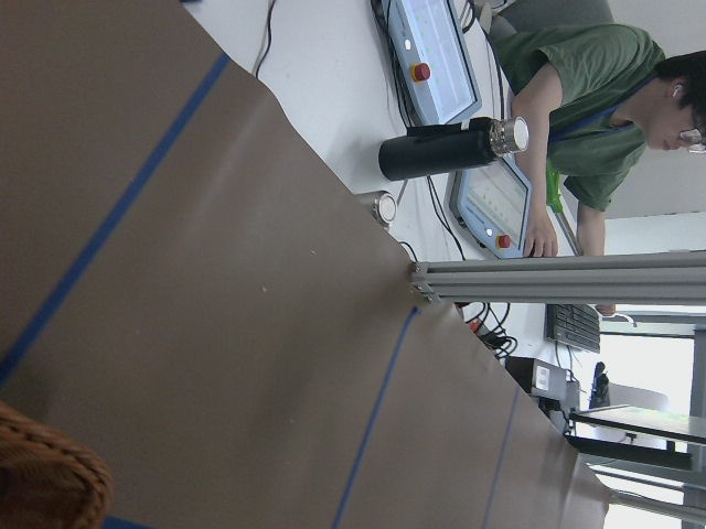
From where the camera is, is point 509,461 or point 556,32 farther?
point 556,32

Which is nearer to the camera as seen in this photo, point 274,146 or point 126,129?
point 126,129

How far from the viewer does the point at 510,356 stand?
118.5 centimetres

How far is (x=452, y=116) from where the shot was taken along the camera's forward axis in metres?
0.953

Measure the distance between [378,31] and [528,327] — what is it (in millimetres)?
796

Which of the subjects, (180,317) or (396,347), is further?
(396,347)

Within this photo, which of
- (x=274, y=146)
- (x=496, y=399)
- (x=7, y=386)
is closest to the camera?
(x=7, y=386)

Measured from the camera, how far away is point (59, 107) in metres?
0.369

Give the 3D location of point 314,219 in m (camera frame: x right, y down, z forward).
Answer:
(-0.042, -0.051, 0.560)

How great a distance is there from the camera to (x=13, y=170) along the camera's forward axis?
0.346 meters

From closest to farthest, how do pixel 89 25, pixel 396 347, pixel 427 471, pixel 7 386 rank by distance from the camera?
pixel 7 386 → pixel 89 25 → pixel 396 347 → pixel 427 471

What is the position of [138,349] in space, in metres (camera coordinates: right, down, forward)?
(-0.170, 0.066, 0.406)

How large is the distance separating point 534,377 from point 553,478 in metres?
0.209

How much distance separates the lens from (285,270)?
20.68 inches

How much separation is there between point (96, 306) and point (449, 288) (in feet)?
1.483

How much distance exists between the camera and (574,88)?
126.3 centimetres

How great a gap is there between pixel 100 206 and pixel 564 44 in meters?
1.252

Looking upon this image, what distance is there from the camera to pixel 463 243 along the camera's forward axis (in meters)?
1.004

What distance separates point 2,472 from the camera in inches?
12.89

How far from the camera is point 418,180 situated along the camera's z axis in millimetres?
891

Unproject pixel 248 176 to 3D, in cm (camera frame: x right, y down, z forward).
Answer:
(-10.1, -8.7, 49.4)

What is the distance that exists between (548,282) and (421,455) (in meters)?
0.290

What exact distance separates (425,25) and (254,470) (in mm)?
773
